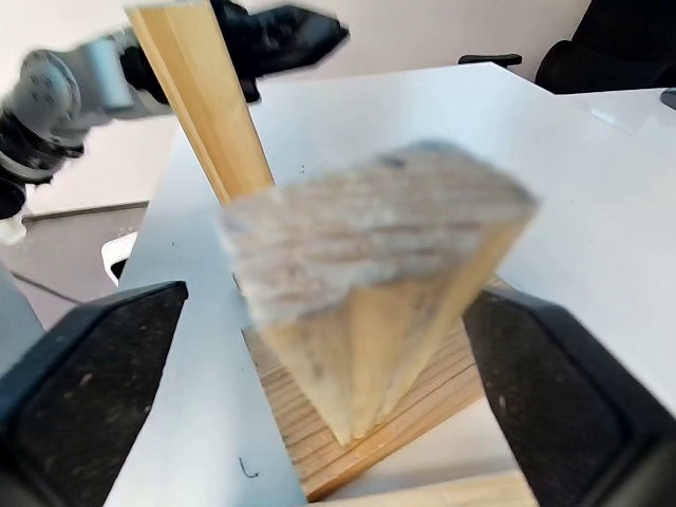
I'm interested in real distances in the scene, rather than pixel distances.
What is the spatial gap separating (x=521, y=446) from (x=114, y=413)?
0.088 metres

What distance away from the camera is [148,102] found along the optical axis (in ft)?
0.826

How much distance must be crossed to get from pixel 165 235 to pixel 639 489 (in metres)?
0.444

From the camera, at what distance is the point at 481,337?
0.087 metres

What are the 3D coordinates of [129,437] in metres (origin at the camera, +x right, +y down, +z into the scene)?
(-0.046, 0.038, 0.074)

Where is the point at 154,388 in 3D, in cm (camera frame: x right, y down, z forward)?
(-4.6, 3.1, 8.4)

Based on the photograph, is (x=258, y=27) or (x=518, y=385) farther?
(x=258, y=27)

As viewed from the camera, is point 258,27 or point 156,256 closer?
point 258,27

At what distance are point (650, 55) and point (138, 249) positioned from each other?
152.5 cm

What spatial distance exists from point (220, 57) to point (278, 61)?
0.251 ft

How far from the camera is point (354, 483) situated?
203 mm

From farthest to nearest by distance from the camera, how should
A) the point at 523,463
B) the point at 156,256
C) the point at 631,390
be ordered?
the point at 156,256, the point at 523,463, the point at 631,390

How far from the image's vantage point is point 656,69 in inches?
38.08

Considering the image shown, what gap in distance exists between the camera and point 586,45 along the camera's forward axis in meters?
1.119

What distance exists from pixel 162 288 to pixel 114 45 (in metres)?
0.248

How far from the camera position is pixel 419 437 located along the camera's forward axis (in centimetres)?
21.9

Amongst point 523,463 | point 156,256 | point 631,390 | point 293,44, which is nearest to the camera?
point 631,390

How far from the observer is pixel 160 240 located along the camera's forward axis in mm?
397

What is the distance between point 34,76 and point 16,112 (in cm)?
3.9

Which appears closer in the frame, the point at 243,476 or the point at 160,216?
the point at 243,476

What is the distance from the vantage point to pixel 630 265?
32.9 cm

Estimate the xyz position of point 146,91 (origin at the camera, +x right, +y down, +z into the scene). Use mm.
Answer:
(-140, -138, 246)

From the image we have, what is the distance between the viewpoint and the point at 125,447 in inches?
2.83
